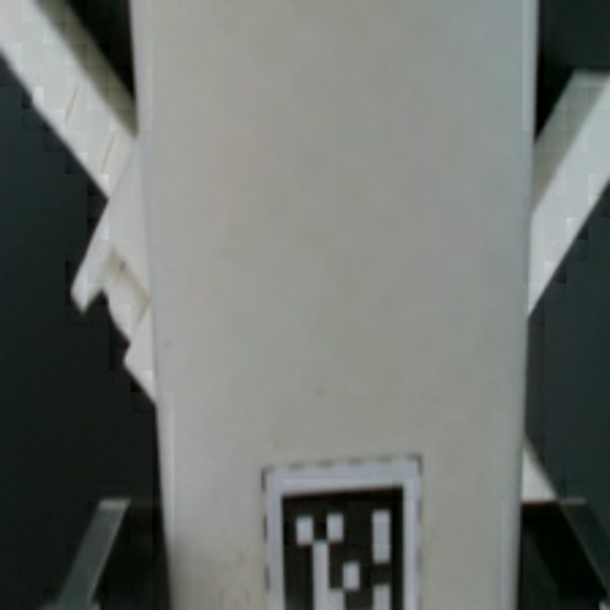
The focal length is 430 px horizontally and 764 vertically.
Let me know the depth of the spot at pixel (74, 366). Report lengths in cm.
25.2

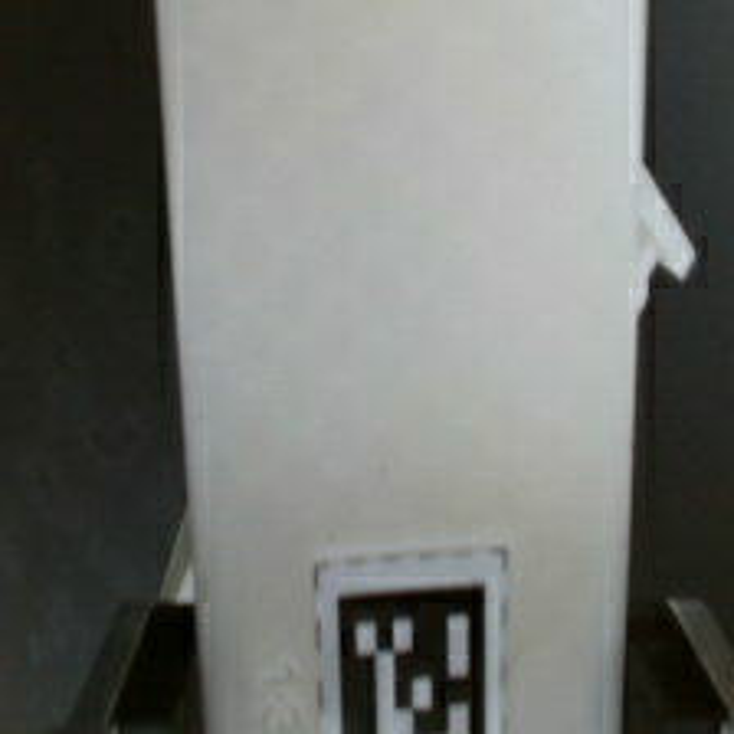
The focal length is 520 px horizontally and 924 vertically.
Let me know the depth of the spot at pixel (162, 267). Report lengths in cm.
22.9

